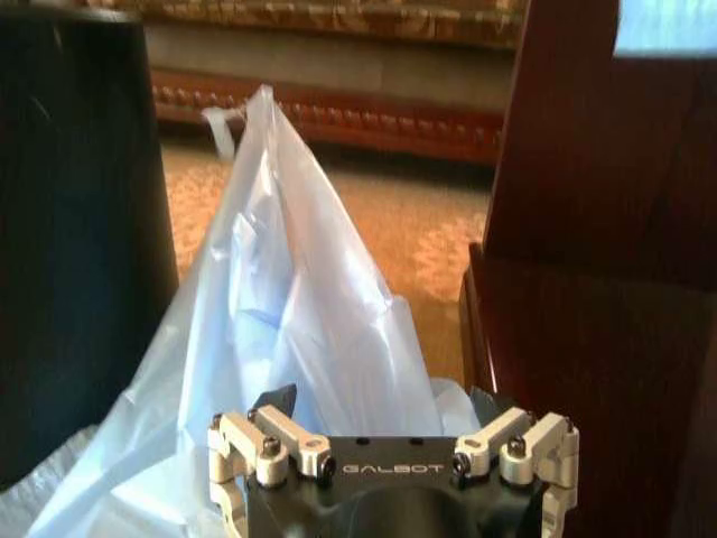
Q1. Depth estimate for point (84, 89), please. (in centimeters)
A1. roughly 24.1 cm

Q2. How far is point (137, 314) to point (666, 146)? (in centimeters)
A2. roughly 54.3 cm

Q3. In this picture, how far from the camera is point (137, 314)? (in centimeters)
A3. roughly 31.1 cm

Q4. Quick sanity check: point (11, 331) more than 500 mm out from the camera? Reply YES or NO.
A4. NO

